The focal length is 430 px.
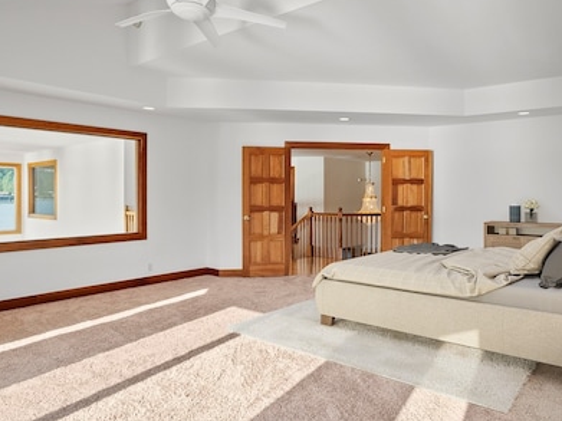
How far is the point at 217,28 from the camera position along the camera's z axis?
13.4 feet

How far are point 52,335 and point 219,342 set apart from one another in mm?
1540

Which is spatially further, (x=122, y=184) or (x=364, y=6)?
(x=122, y=184)

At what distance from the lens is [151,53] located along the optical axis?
198 inches

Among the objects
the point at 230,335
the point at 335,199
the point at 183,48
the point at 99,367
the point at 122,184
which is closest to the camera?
the point at 99,367

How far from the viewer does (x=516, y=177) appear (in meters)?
6.02

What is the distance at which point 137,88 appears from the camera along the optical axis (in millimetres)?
5462

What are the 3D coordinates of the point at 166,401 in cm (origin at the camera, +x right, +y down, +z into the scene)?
(-67, 113, 272)

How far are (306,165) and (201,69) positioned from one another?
23.6 feet

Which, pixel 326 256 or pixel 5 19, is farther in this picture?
pixel 326 256

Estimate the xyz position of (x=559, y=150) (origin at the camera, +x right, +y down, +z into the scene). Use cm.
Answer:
(386, -83, 563)

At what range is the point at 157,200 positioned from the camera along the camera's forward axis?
6.43 m

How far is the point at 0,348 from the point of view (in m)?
3.79

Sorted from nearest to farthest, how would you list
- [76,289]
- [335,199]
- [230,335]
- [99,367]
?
[99,367] < [230,335] < [76,289] < [335,199]

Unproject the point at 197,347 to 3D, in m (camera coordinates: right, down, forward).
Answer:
(-0.65, 1.09, 3.62)

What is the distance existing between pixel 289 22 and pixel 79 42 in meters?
2.57

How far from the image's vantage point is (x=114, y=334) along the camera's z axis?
406cm

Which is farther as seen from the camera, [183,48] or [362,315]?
[183,48]

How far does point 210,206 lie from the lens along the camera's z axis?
700 centimetres

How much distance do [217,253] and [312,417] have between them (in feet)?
15.3

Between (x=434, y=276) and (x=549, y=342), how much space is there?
90cm

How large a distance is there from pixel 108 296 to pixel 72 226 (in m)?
2.08

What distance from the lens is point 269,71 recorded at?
5.27 meters
